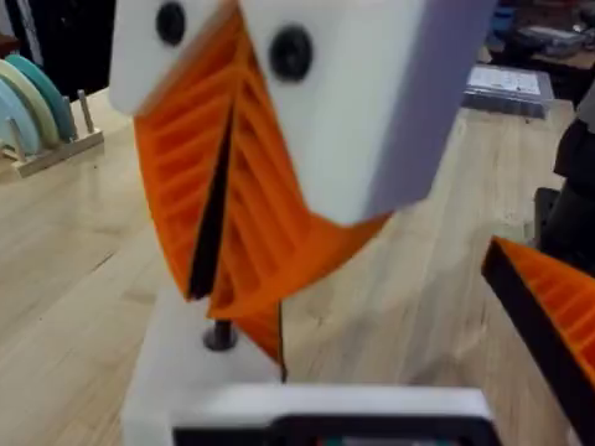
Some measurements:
Which of these is closer to the viewer: the small dark screw at 217,335 or the spot at pixel 238,103?
=> the spot at pixel 238,103
How much more remote from the camera is the spot at pixel 553,291 than the spot at pixel 371,403? No need to be exact. Spell it out.
=> five centimetres
Looking at this photo, what's the depth of the spot at pixel 454,183? No need to be exact. Spell it out.
=> fifty-eight centimetres
Depth of the spot at pixel 3,45 from the viewer? No need to be exact. Spell it out.
=> one hundred thirty-four centimetres
what is distance of the spot at pixel 36,266 to the camera
No need to be exact. Spell it out.
=> forty-one centimetres
From this vantage point, how far off is the spot at pixel 133,99? No need to be exact. Spell it out.
=> fourteen centimetres
Give the 3D distance separating the spot at pixel 371,403 and the small dark screw at 217,335. No need to be exact. Spell it out.
=> eight centimetres
